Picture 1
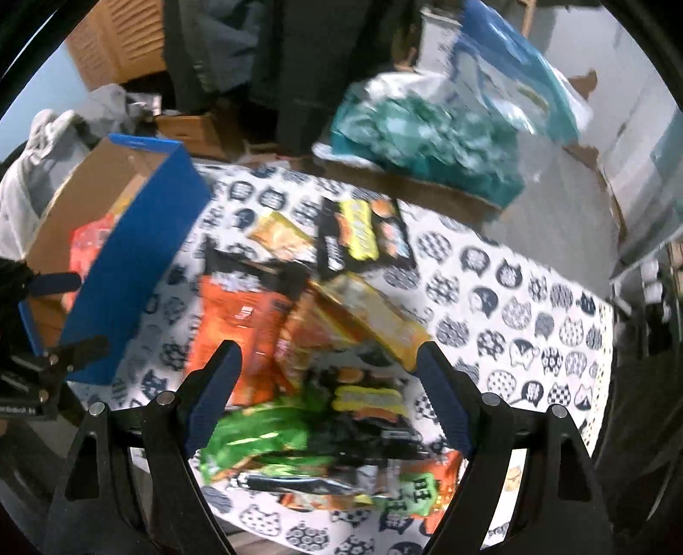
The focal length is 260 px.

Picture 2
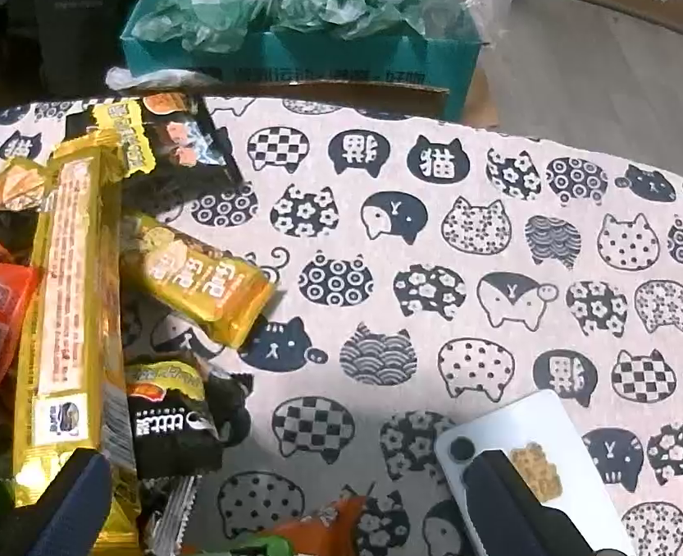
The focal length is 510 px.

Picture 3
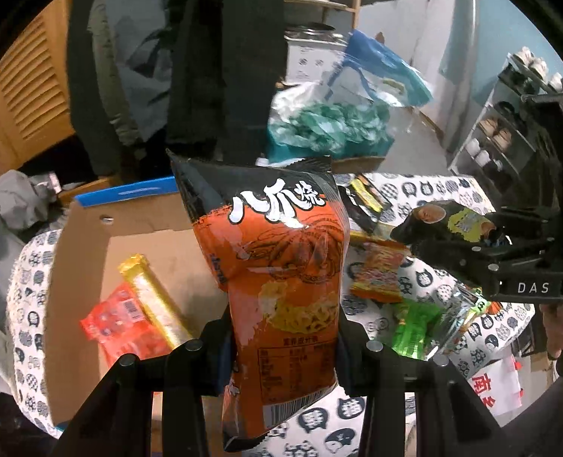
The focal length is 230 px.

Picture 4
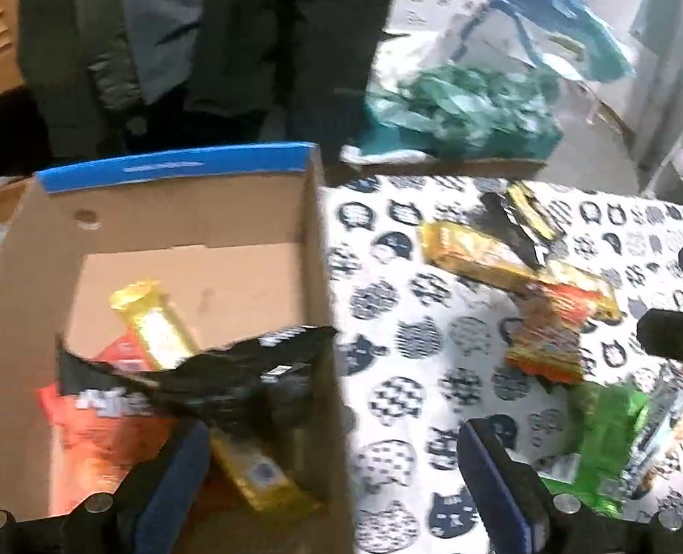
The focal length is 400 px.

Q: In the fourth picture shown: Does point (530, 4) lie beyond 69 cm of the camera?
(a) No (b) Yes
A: (a) No
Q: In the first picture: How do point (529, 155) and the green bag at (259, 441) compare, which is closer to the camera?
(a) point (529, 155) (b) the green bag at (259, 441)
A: (b) the green bag at (259, 441)
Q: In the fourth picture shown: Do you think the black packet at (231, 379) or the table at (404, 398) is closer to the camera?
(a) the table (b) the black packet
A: (b) the black packet
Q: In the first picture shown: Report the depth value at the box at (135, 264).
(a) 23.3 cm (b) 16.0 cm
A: (a) 23.3 cm
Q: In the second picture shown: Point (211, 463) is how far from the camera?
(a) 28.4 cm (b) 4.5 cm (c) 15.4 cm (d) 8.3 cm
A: (c) 15.4 cm
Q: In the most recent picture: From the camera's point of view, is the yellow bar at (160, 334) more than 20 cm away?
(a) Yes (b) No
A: (a) Yes
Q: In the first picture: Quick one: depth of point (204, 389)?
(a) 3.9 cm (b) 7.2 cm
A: (b) 7.2 cm
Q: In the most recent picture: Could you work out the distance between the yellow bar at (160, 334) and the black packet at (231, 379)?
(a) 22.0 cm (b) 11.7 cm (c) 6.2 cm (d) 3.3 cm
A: (b) 11.7 cm
